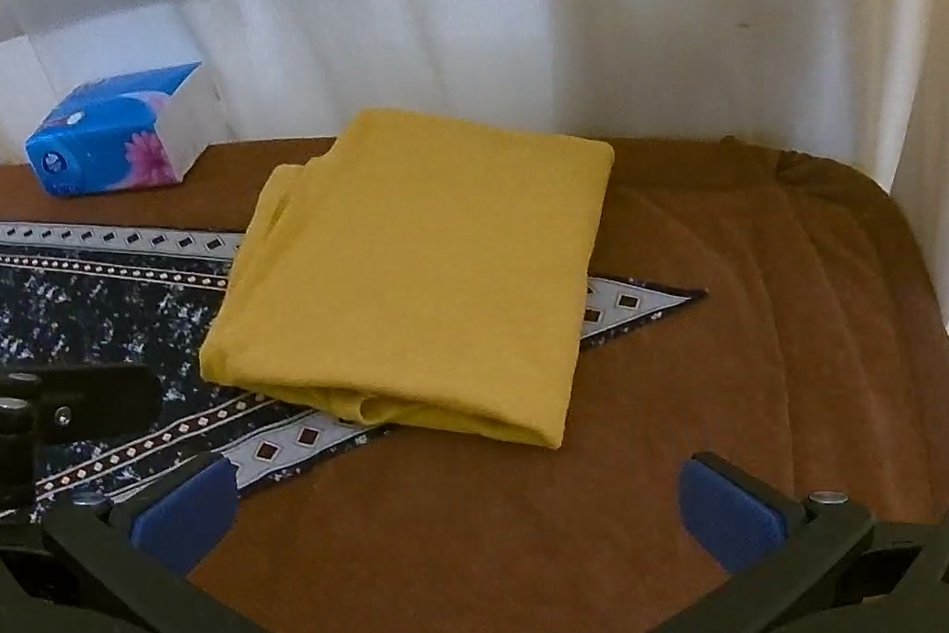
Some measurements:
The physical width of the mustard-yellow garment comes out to 16.9 cm.
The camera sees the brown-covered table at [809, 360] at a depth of 27.8 cm.
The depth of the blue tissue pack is 41.1 cm.
